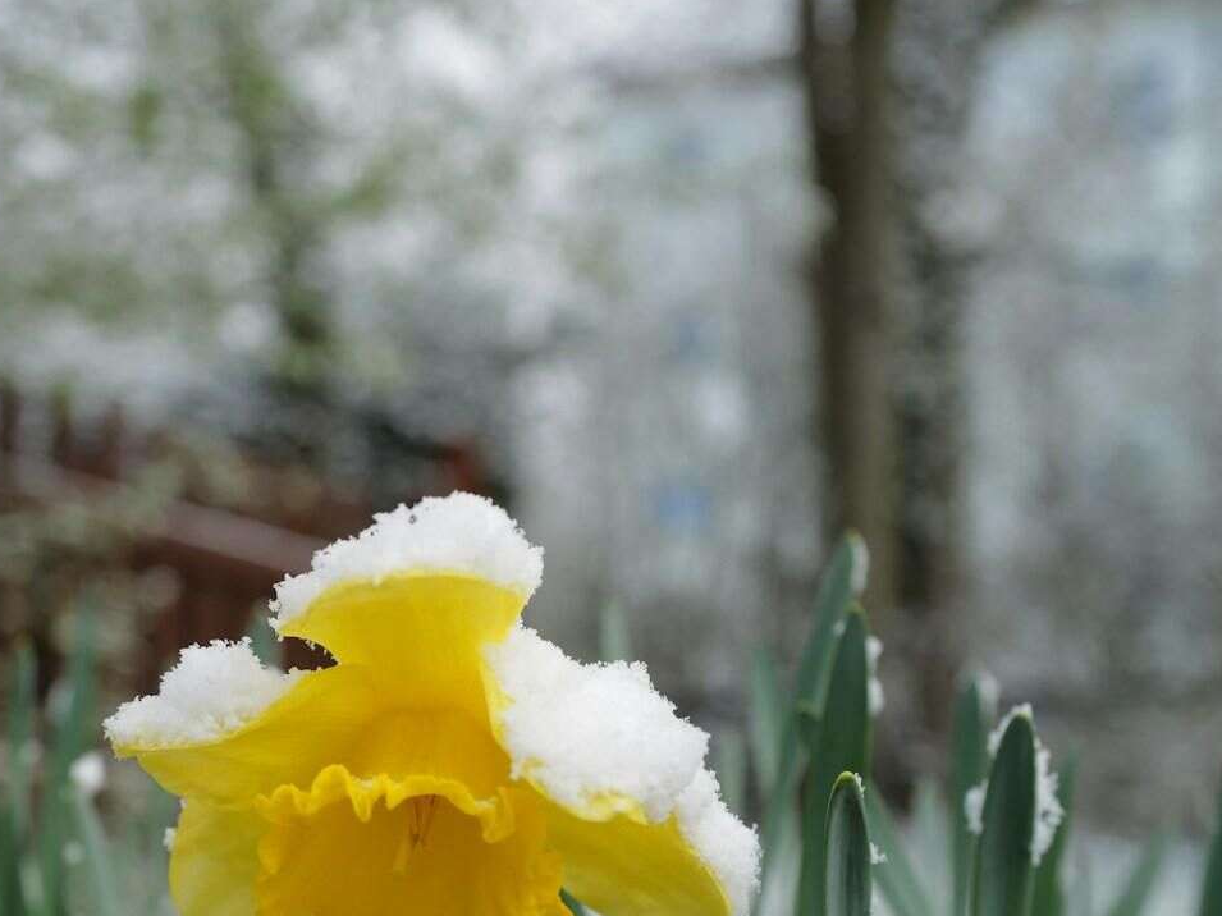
**Question:** If I'm looking through this camera, how far away is the daffodil petal at (621, 789)? Tell me briefly.
**Answer:** Looks like 32.2 cm.

**Question:** Any idea how far the daffodil petal at (621, 789) is from the snow-capped daffodil at (433, 777)? Tell me briefly.
**Answer:** Close to 2.7 cm.

**Question:** depth of the snow-capped daffodil at (433, 777)
Tell me briefly.
**Answer:** Somewhere near 33.7 cm.

**Question:** Distance between the surface at (154, 732) and the surface at (434, 792) please
Tell me briefly.
**Answer:** approx 3.7 cm

**Question:** what is distance of the surface at (154, 732) to the camera
Tell me briefly.
**Answer:** 33.9 cm from the camera.

**Question:** Find the depth of the surface at (358, 647). Tell me briefly.
**Answer:** About 34.2 cm.

**Question:** How far into the scene is the surface at (580, 738), counting from the camera? Tell me briefly.
**Answer:** 32.7 cm, roughly.

